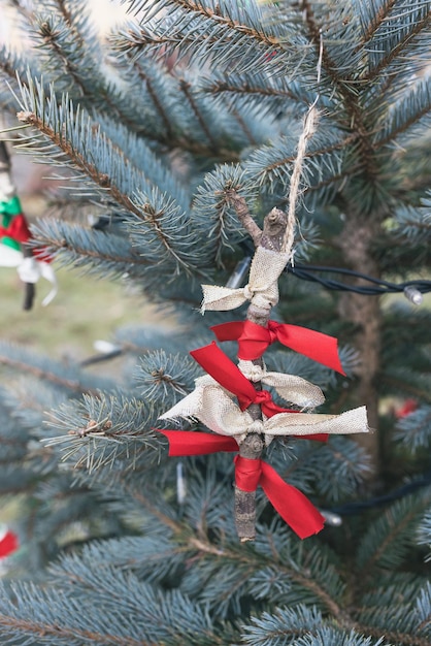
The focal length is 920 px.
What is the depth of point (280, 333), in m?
0.504
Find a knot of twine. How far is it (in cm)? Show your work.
Position in the image: (296, 178)
Opposite edges: (286, 252), (315, 101)
Apparent span = sqrt((315 - 286)**2 + (252 - 101)**2) = 154 px
True span ~ 8.0 cm
Depth = focal length * true span / apparent span = 920 * 8.0 / 154 = 47.8 cm
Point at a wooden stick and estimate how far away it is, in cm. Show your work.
Position in the image: (260, 318)
Opposite edges: (244, 541), (272, 210)
Apparent span = sqrt((272 - 244)**2 + (541 - 210)**2) = 332 px
True span ~ 18.0 cm
Depth = focal length * true span / apparent span = 920 * 18.0 / 332 = 49.9 cm
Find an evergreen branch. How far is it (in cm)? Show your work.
Position in the image: (101, 170)
Opposite edges: (23, 88), (192, 263)
Apparent span = sqrt((192 - 23)**2 + (263 - 88)**2) = 243 px
True span ~ 13.9 cm
Depth = focal length * true span / apparent span = 920 * 13.9 / 243 = 52.6 cm
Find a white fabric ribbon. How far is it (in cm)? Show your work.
Position in the image: (270, 427)
Opposite edges: (161, 415), (367, 429)
Apparent span = sqrt((367 - 161)**2 + (429 - 415)**2) = 206 px
True span ~ 11.1 cm
Depth = focal length * true span / apparent span = 920 * 11.1 / 206 = 49.6 cm
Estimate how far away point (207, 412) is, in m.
0.494
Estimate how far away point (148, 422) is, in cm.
53.6
